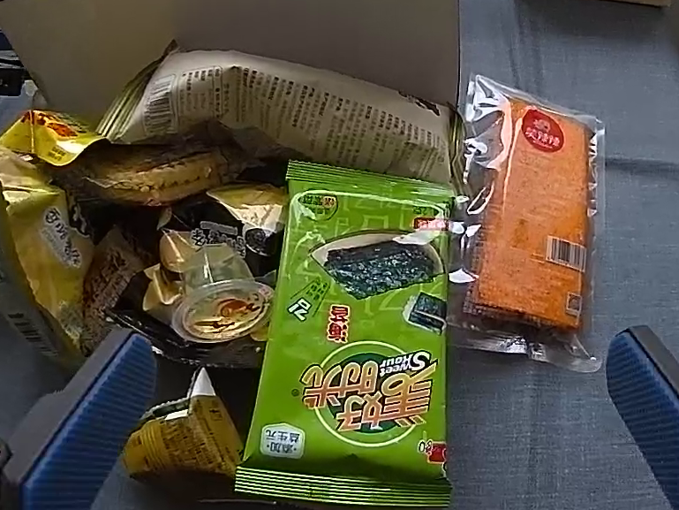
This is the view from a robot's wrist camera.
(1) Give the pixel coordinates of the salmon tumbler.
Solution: This photo doesn't show any salmon tumbler.
(2) what depth is the jelly cup at
Use centimeters. Reply in plain English.
Solution: Its depth is about 21.7 centimetres.
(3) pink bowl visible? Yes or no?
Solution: No.
(4) At which pixel can you see the orange cracker pack, and how far away, in centimeters?
Solution: (x=532, y=230), 25.2 centimetres
(5) How much is the width of the green seaweed pack? Use centimeters. Reply in plain English.
Solution: Around 7.0 centimetres, I'd say.
